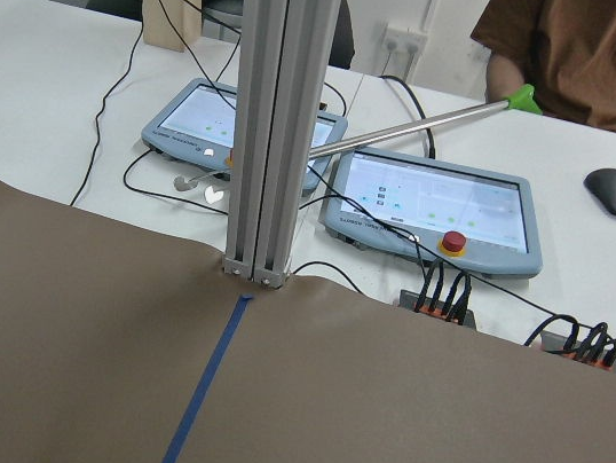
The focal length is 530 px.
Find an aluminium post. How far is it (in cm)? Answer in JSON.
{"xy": [270, 139], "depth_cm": 42.6}
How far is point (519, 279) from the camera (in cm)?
73.2
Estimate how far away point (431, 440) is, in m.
0.45
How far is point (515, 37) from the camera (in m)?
1.26
